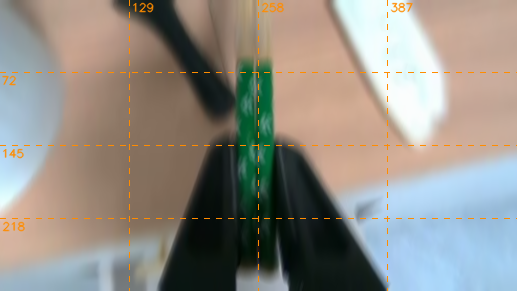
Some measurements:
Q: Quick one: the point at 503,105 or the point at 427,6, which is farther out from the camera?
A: the point at 427,6
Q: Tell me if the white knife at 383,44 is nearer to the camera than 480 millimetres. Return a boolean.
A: true
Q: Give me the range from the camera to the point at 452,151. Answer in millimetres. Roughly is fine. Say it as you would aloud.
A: two hundred twenty-five millimetres
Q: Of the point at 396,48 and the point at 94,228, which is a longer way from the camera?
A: the point at 396,48
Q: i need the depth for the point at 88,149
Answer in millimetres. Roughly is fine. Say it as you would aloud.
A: two hundred thirty-four millimetres
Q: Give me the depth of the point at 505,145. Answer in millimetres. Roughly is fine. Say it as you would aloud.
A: two hundred twenty-seven millimetres
